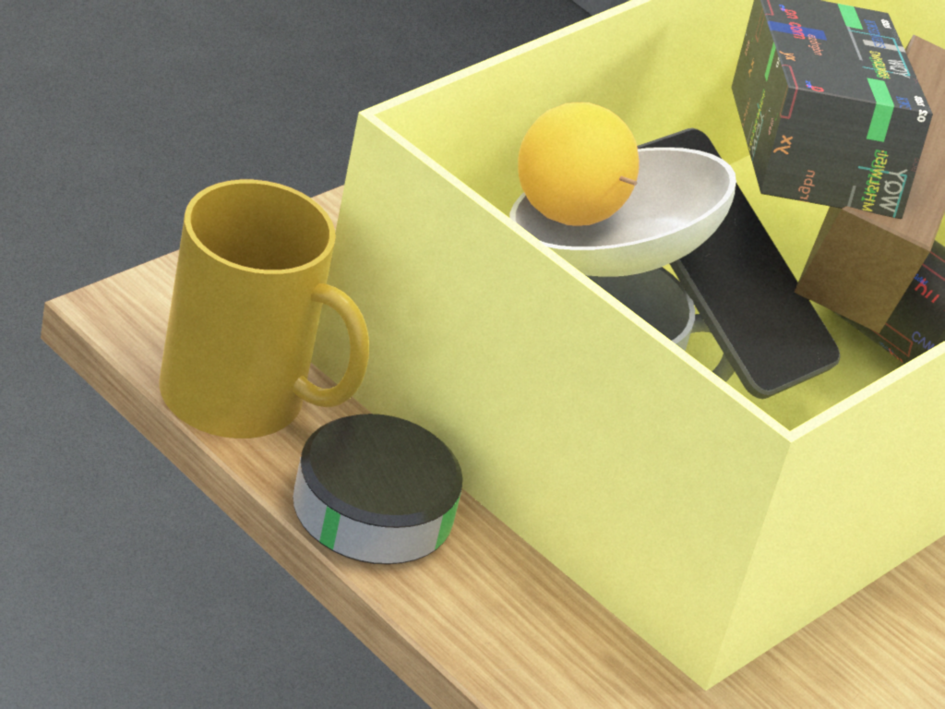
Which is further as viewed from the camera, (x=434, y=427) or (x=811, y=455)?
(x=434, y=427)

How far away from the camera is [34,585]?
7.972 feet

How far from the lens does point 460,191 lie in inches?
57.14

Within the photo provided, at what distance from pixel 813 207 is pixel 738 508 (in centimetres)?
44.4

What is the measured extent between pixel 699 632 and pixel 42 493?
1181 mm

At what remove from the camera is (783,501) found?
138.3cm

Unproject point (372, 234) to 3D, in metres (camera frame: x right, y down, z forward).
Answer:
(-0.053, -0.063, 1.514)

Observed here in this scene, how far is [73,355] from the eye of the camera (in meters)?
1.589

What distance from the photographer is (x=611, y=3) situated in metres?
3.244

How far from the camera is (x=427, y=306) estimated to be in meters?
1.503

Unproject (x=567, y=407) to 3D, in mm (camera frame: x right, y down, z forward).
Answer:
(48, 27, 1452)

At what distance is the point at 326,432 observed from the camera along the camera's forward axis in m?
1.497

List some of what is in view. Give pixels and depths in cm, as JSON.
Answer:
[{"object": "mug", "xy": [253, 314], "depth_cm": 147.9}, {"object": "phone", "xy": [751, 295], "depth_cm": 157.1}]

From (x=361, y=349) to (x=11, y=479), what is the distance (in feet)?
3.589

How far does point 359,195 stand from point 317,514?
171mm

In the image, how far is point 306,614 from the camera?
2464mm

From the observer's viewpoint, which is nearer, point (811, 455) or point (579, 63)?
point (811, 455)

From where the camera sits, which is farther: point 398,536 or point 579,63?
point 579,63
